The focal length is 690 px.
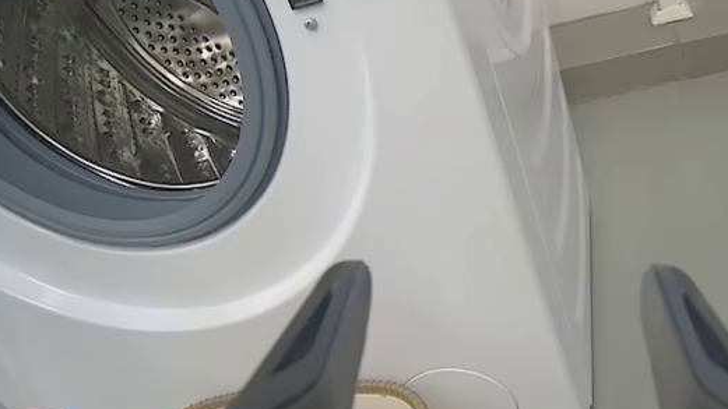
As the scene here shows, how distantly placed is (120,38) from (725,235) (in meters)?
0.69

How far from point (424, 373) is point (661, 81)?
2.521ft

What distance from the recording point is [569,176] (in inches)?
27.98

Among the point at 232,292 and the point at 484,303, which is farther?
the point at 232,292

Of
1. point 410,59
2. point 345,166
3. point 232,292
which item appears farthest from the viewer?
point 232,292

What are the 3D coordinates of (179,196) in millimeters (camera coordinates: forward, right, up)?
(590, -148, 7)

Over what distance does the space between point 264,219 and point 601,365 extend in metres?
0.37

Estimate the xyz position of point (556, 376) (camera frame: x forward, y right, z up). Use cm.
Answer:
(54.2, 15.4, -13.9)

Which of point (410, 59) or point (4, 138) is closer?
point (410, 59)

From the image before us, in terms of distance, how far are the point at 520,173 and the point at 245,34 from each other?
0.21 m

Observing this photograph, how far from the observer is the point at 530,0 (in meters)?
0.64

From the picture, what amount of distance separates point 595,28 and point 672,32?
136 millimetres

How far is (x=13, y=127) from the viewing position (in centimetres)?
61.1

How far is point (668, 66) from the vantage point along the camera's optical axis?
1.07m

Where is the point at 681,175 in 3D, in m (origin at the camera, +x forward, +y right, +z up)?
(0.878, 0.429, 0.038)

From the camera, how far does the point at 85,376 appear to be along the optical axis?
68.5cm

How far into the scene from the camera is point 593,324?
2.354ft

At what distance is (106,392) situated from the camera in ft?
2.28

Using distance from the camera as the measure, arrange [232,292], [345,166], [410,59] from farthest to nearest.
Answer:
[232,292]
[345,166]
[410,59]

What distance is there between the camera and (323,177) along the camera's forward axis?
1.659 ft

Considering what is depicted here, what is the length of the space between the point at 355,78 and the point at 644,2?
874mm

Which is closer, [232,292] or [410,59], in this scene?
[410,59]

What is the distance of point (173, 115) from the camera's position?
721 millimetres
